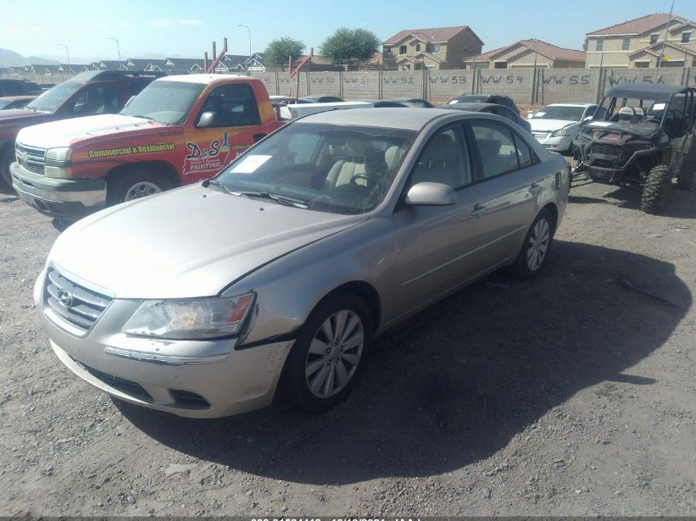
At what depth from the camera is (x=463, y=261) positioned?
4.38 meters

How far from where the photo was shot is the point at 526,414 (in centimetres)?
340

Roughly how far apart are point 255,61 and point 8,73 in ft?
75.7

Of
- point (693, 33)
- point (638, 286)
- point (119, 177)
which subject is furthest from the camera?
point (693, 33)

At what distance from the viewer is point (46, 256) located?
6.11 m

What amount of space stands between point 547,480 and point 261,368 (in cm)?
156

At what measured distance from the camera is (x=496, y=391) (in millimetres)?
3640

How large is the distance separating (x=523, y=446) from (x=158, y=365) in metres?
2.00

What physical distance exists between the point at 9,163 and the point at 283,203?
7921 mm

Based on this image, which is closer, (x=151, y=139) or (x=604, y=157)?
(x=151, y=139)

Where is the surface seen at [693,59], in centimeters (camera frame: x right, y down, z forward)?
(3604, -2099, 5874)

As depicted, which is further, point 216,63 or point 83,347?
point 216,63

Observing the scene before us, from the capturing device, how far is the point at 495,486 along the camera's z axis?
2.80 metres

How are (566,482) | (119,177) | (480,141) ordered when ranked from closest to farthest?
(566,482)
(480,141)
(119,177)

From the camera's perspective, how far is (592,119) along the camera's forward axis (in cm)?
1113

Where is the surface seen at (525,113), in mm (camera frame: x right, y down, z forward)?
(9097, -7529, 28845)

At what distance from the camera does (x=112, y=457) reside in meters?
2.97

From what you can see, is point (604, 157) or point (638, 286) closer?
point (638, 286)

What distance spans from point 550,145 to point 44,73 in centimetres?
4386

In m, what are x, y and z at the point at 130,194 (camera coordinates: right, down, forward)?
(-2.65, -0.81, 6.84)

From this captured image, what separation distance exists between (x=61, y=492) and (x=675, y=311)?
486 centimetres

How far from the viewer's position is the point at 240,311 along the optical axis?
9.09 feet

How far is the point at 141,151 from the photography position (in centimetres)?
680
